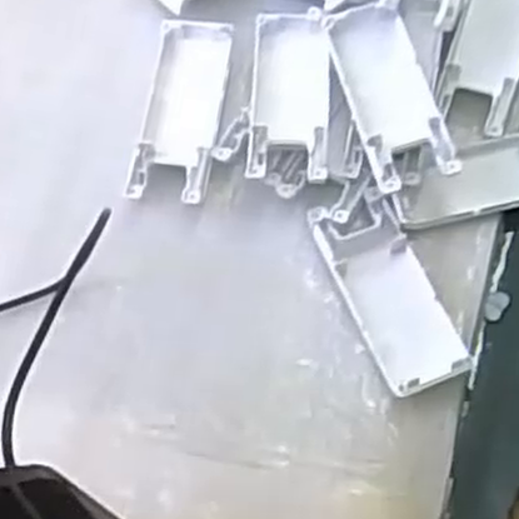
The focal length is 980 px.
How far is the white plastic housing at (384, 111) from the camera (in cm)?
48.9
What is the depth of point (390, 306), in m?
0.454
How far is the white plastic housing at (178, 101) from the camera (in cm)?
50.2
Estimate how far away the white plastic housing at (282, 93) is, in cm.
49.5
